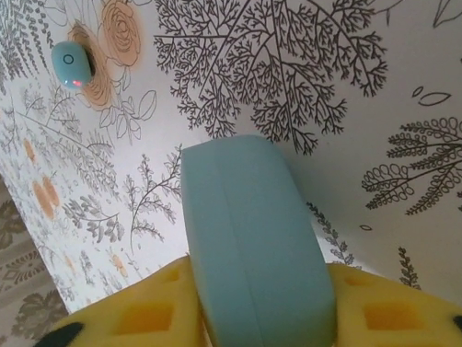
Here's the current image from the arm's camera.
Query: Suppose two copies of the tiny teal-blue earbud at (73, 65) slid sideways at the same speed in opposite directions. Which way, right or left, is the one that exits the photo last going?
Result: right
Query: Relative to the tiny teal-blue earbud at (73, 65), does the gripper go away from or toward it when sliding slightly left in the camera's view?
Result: toward
